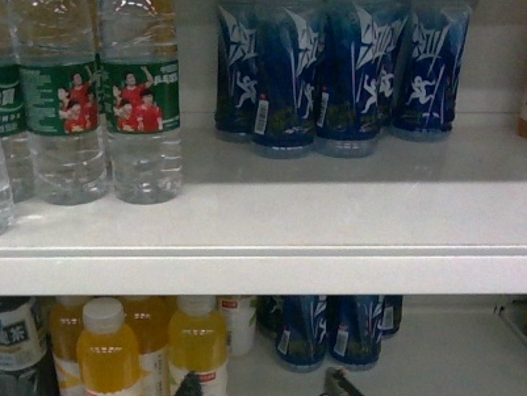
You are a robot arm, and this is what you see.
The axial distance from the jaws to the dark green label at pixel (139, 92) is 13.8 in.
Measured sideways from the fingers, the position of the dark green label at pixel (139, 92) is 2.6 in to the left.
